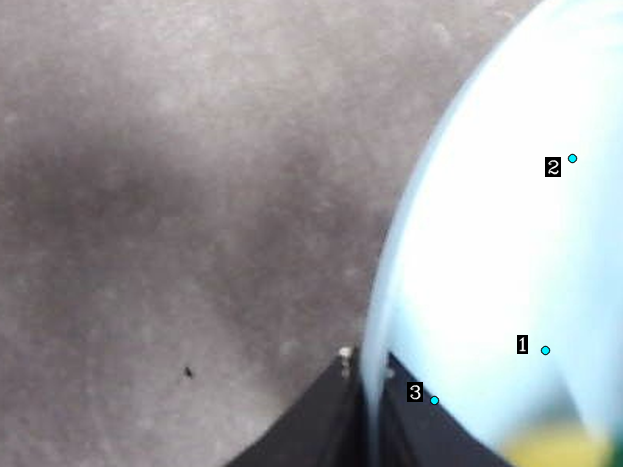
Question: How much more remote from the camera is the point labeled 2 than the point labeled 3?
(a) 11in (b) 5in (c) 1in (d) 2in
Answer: (d) 2in

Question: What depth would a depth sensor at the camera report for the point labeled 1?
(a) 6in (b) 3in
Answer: (a) 6in

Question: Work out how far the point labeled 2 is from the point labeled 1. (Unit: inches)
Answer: 2in

